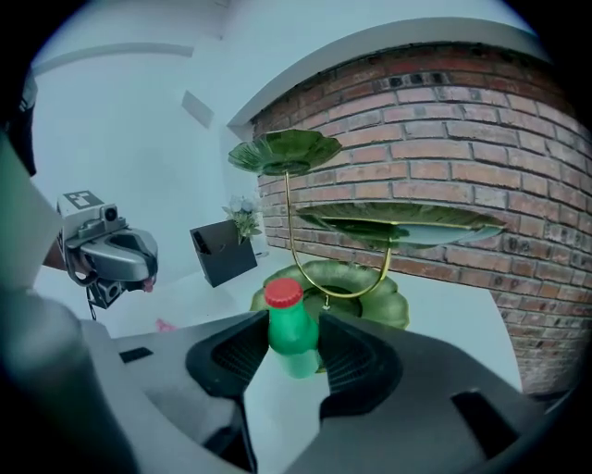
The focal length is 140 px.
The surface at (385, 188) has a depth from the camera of 0.37 metres.
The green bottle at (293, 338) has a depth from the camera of 0.08 metres.
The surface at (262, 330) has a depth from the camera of 0.08 metres.
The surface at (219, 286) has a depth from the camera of 0.35 metres.
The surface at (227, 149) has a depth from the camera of 0.61 metres.
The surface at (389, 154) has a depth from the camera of 0.33 metres.
